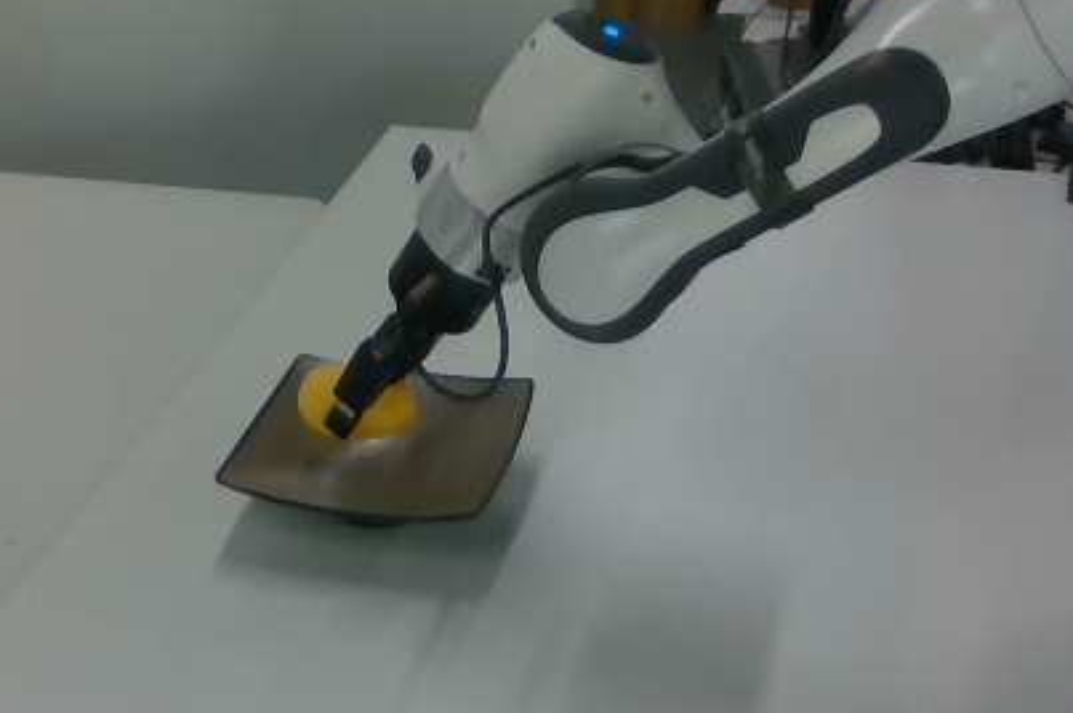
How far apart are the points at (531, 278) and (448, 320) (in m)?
0.147
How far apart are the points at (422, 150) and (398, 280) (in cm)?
9.5
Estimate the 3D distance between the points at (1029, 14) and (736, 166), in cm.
16.7
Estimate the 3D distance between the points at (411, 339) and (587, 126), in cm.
20.6
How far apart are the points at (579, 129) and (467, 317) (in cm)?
17.0
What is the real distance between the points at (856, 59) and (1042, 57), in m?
0.095
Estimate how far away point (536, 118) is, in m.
1.029
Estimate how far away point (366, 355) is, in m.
1.150
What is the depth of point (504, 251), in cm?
109.6
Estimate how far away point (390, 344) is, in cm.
115.5
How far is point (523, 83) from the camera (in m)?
1.030
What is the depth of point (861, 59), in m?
0.886
